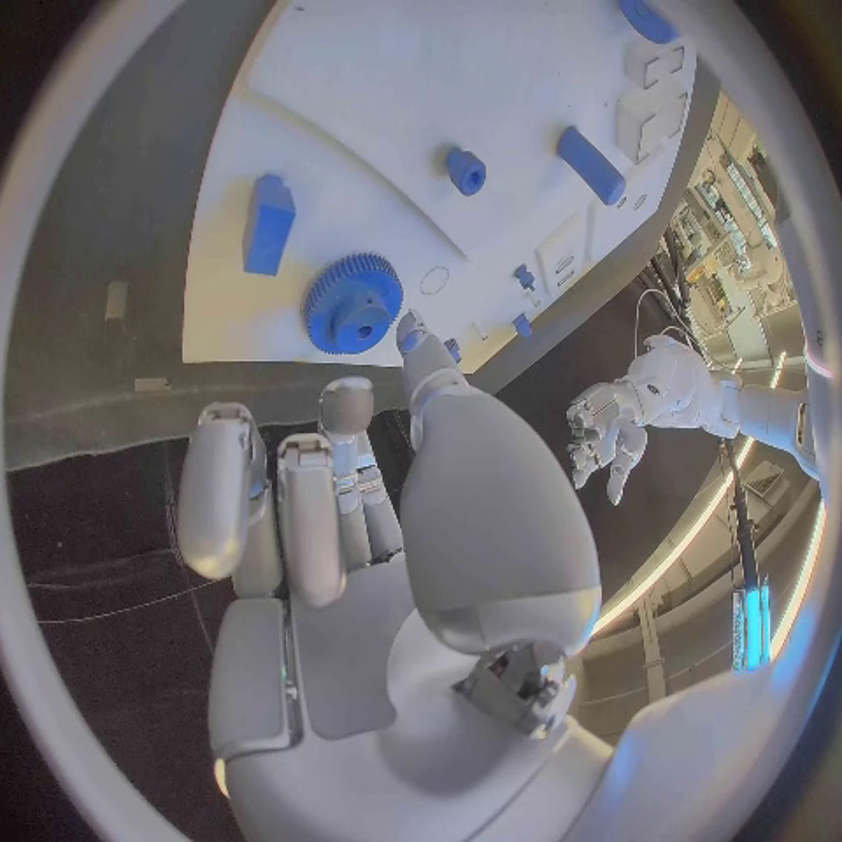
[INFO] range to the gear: 11 cm
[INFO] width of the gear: 6 cm
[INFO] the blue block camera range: 5 cm
